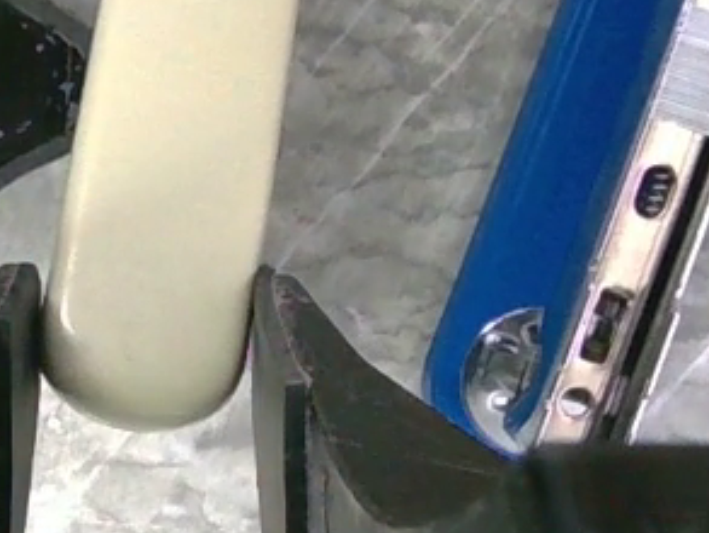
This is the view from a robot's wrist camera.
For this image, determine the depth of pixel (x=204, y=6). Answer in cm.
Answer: About 14.5 centimeters
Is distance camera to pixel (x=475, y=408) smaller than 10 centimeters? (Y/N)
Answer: N
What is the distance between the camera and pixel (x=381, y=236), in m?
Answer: About 0.206 meters
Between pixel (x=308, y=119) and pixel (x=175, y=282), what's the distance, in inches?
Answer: About 2.7 inches
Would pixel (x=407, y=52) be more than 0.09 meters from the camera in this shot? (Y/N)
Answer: Y
